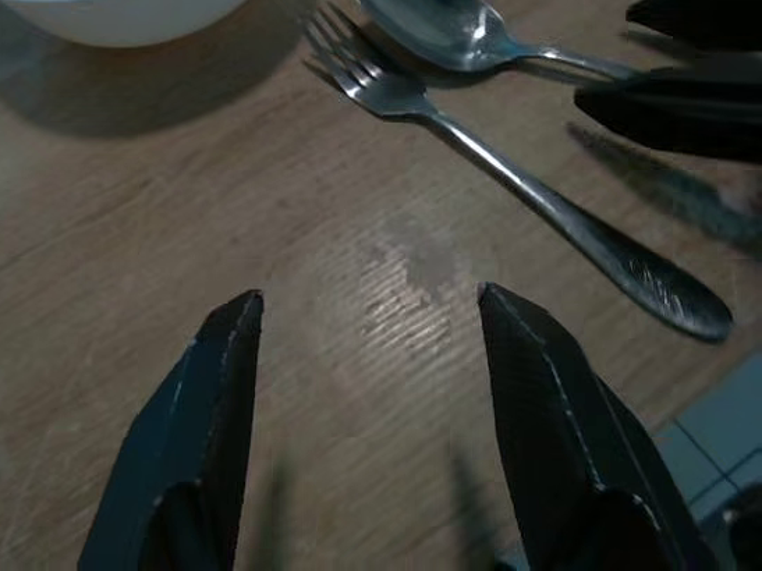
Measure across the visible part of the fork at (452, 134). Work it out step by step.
Actual size ≈ 17.5 cm
Opposite edges: (305, 23), (722, 339)
Size in pixels = sqrt((722 - 305)^2 + (339 - 23)^2) = 523 px
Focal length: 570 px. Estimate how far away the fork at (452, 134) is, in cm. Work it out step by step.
Depth = focal length * actual size / size in pixels = 570 * 17.5 / 523 = 19.1 cm
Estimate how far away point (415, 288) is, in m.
0.170
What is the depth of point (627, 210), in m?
0.176
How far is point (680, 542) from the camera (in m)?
0.060
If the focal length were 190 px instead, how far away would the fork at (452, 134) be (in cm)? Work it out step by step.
Depth = focal length * actual size / size in pixels = 190 * 17.5 / 523 = 6.4 cm
